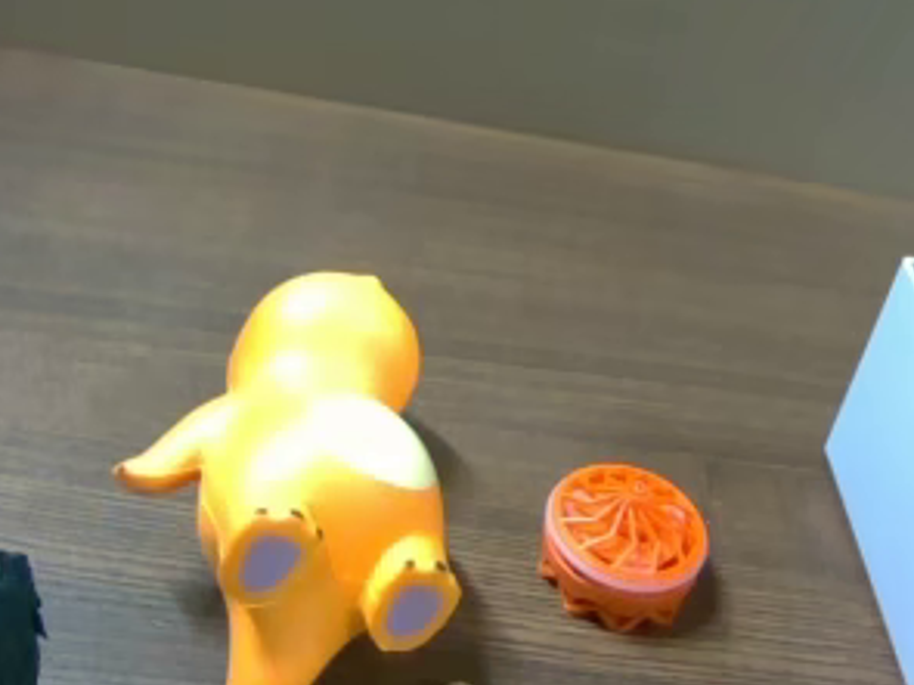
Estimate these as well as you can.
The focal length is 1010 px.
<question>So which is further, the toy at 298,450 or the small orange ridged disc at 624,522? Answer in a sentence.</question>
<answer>Measured from the camera, the farther of the toy at 298,450 and the small orange ridged disc at 624,522 is the small orange ridged disc.</answer>
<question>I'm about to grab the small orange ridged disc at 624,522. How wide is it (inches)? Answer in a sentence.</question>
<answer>The span of the small orange ridged disc at 624,522 from edge to edge is 2.0 in.</answer>
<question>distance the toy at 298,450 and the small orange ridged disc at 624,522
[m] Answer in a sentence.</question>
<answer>The Euclidean distance from the toy at 298,450 to the small orange ridged disc at 624,522 measures 0.114 m.</answer>
